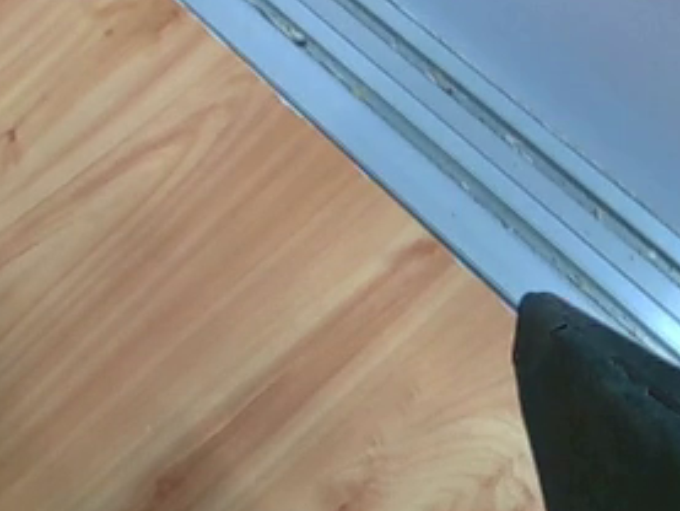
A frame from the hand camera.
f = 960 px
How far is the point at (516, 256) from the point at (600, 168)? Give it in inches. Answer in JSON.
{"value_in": 2.4}
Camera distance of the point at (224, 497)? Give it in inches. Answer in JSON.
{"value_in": 14.8}
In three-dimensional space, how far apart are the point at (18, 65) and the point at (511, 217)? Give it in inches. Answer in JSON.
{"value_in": 9.5}
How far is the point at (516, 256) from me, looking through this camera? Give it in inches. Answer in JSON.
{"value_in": 16.1}
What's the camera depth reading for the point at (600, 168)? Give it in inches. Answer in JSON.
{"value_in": 16.9}
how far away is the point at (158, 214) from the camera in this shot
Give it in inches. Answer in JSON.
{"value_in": 16.3}
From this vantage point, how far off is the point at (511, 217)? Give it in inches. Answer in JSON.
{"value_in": 16.5}
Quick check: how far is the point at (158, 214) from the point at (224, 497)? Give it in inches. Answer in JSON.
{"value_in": 4.8}
